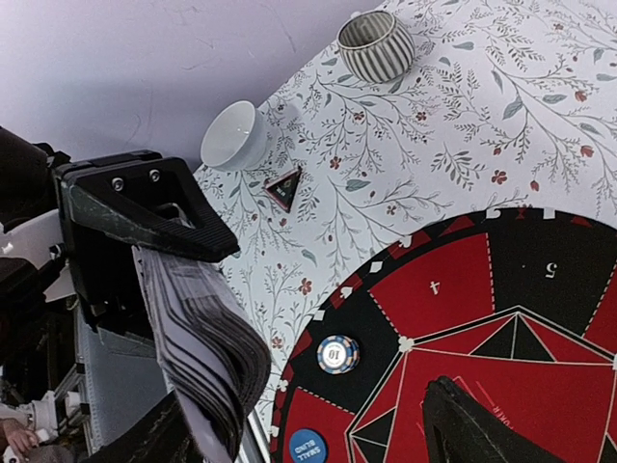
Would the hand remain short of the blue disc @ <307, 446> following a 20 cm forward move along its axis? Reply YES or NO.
NO

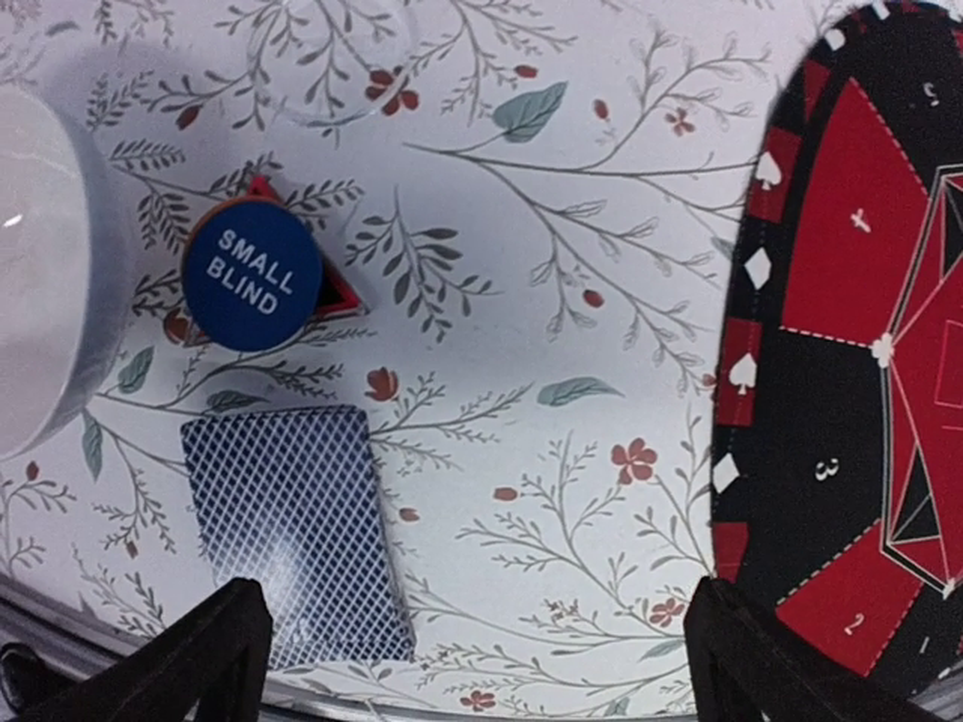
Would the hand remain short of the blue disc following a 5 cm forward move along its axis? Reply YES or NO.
YES

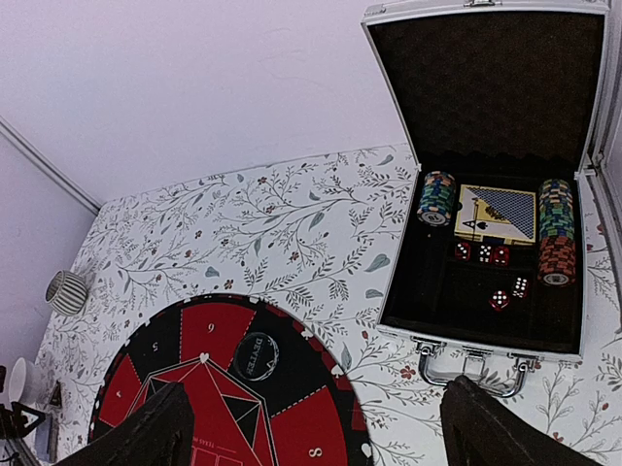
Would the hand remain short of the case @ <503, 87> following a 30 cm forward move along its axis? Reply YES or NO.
NO

